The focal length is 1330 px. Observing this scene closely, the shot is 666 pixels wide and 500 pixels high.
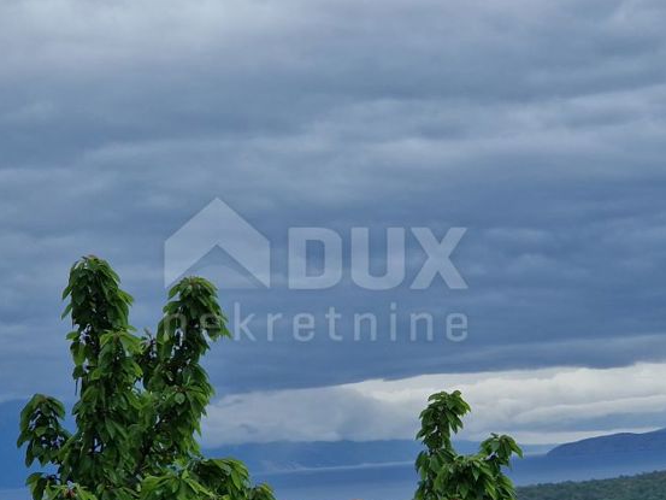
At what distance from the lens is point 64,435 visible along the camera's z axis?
11.8 meters

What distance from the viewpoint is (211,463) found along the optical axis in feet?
38.3

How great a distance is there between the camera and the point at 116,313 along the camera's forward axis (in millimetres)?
11827

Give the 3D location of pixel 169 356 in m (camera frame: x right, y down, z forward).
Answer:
(-1.45, 0.94, 11.74)

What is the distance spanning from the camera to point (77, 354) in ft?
38.5

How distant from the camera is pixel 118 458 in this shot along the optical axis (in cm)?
1133

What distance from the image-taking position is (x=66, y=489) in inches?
391

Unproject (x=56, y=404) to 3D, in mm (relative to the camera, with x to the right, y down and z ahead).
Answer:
(-2481, 1381, 11839)

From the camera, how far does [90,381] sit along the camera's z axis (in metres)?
11.3

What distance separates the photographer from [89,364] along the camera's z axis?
456 inches

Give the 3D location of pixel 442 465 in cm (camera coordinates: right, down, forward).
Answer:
(97, 191, 1175)

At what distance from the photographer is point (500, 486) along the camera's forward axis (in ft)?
37.7
